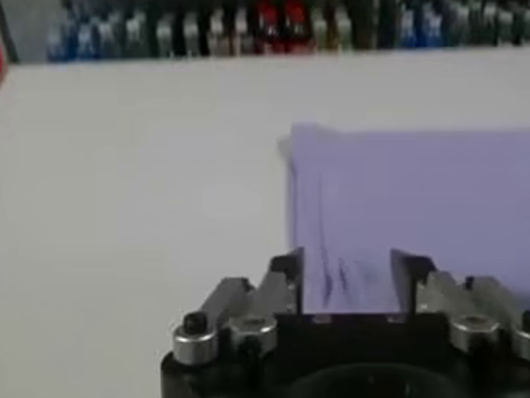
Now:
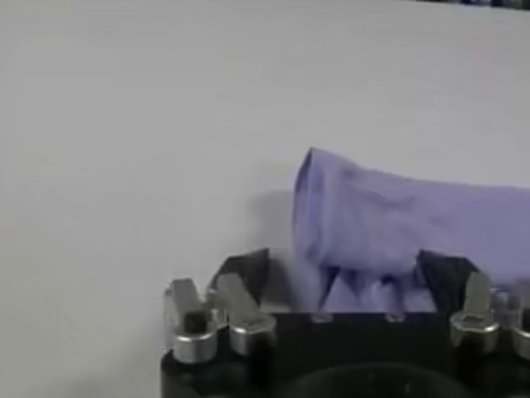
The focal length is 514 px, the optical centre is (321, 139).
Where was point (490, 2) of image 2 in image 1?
[439, 32]
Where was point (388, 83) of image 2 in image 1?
[347, 133]
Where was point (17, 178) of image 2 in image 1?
[71, 252]
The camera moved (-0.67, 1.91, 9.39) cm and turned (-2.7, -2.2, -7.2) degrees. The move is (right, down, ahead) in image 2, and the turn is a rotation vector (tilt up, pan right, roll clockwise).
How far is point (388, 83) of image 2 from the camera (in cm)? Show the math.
In image 1: (347, 133)
Lens distortion: small
Without the rotation = (347, 133) rotated by (2.7, 2.2, 7.2) degrees = (369, 113)
Shift in y = 113 - 83 = 30 px
Pixels from centre = 113 - 139 = -26 px
Depth = (focal length · move down - pixels from centre · move ahead) / shift = (514 · 1.91 - (-26) · 9.39) / 30 = (981.74 - (-244.14)) / 30 = 1225.88 / 30 = 40.9 cm
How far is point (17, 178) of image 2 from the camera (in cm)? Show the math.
In image 1: (71, 252)
Lens distortion: small
Without the rotation = (71, 252) rotated by (2.7, 2.2, 7.2) degrees = (86, 195)
Shift in x = 86 - 17 = 69 px
Pixels from centre = 86 - 321 = -235 px
Depth = (focal length · move right - pixels from centre · move ahead) / shift = (514 · (-0.67) - (-235) · 9.39) / 69 = (-344.38 - (-2206.65)) / 69 = 1862.27 / 69 = 27.0 cm
